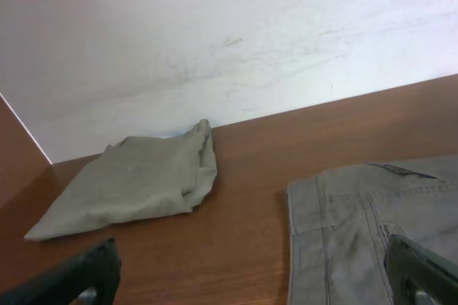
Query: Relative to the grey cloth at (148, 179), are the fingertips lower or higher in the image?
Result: In the image, the fingertips appear lower than the grey cloth at (148, 179).
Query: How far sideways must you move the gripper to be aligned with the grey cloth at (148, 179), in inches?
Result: 7.1 inches left, more or less.
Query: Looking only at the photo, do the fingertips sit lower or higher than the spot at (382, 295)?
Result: In the photo, the fingertips appear higher than the spot at (382, 295).
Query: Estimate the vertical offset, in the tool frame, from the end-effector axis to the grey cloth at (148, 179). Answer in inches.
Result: Go 6.8 inches down.
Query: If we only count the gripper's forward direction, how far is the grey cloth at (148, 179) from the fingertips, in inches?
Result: 13.0 inches along the approach axis.
